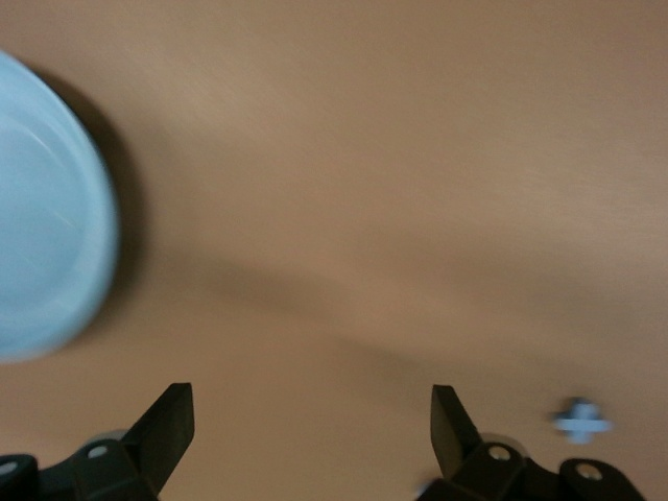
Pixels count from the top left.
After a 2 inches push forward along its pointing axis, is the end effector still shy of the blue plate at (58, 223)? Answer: yes
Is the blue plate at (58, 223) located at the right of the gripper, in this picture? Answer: no
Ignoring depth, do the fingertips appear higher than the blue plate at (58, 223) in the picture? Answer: no
